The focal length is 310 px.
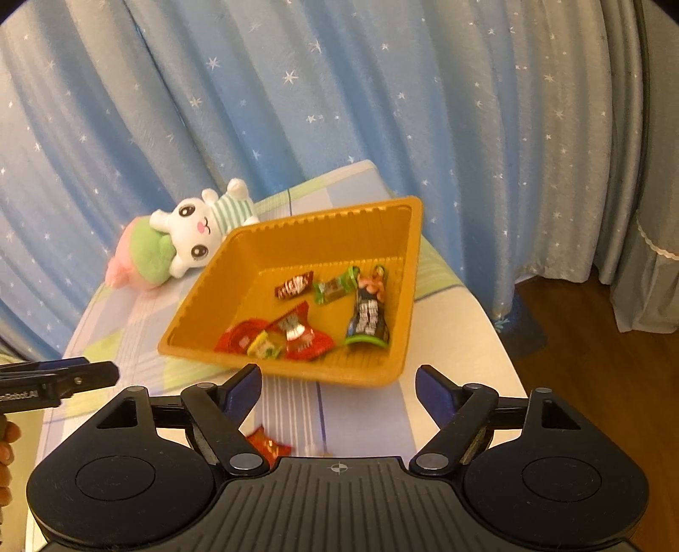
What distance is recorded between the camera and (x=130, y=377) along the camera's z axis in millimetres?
407

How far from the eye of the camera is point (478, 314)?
0.289m

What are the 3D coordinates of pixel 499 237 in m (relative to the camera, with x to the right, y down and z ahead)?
(0.455, -0.161, 0.809)

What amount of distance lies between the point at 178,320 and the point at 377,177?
41.0 centimetres

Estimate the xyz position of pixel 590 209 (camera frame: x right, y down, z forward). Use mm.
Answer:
(855, -291, 803)

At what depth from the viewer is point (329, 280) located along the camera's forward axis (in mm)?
390

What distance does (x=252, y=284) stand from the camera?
440 mm

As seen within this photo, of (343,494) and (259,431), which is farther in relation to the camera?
(259,431)

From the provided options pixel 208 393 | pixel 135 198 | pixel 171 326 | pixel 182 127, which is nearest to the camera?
pixel 208 393

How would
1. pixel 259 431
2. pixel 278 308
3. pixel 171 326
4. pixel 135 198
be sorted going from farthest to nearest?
pixel 135 198 > pixel 278 308 > pixel 171 326 > pixel 259 431

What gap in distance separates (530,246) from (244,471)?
1261 mm

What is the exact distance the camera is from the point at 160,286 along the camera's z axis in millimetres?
555

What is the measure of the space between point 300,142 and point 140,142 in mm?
348

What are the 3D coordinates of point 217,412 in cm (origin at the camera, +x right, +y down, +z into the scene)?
(-3.2, 3.1, 7.7)

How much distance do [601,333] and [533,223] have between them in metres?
0.499

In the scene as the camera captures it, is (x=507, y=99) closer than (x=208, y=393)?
No

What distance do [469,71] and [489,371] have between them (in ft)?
2.040

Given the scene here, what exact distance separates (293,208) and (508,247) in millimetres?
638

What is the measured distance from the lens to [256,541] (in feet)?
0.120

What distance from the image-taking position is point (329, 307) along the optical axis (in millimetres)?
359

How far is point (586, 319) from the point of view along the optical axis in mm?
947

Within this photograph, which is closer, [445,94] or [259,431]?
[259,431]

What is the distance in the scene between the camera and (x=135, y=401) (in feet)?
0.242
